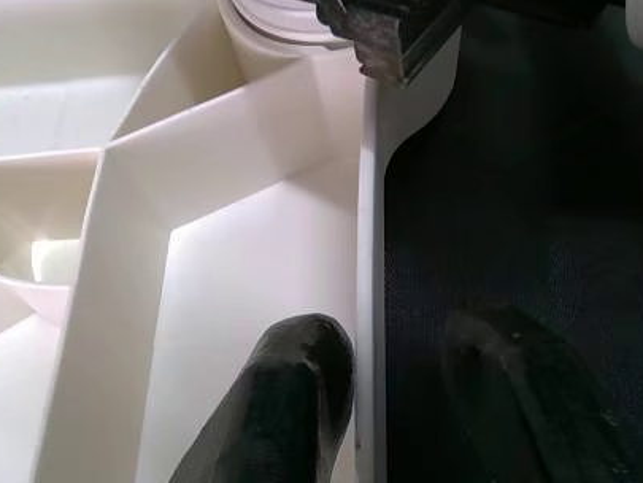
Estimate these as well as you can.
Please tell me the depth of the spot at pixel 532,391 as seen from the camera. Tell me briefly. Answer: Estimated at 2.6 inches.
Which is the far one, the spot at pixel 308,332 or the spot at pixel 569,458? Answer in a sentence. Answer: It would be the spot at pixel 308,332.
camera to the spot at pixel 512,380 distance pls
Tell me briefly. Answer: 2.8 inches, roughly.
